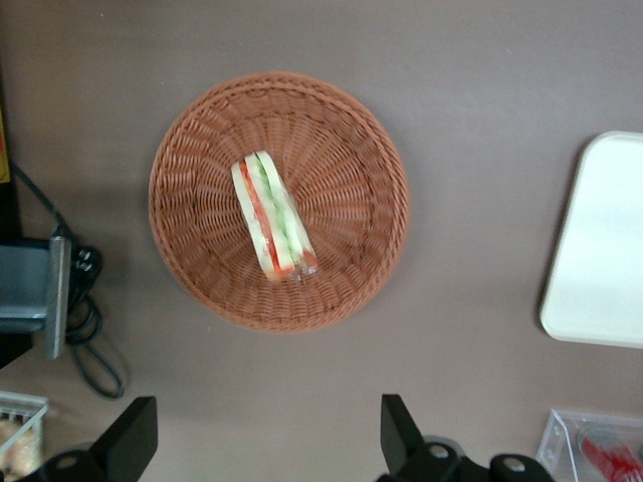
(1) What's the distance from my viewpoint to pixel (532, 248)? Reply in plain English.
Solution: 49.7 cm, roughly.
(2) What's the distance from my viewpoint to pixel (148, 300)? Reply in plain English.
Solution: 52.9 cm, roughly.
(3) What's the distance from my viewpoint to pixel (461, 222)? Reply in plain English.
Solution: 49.0 cm, roughly.
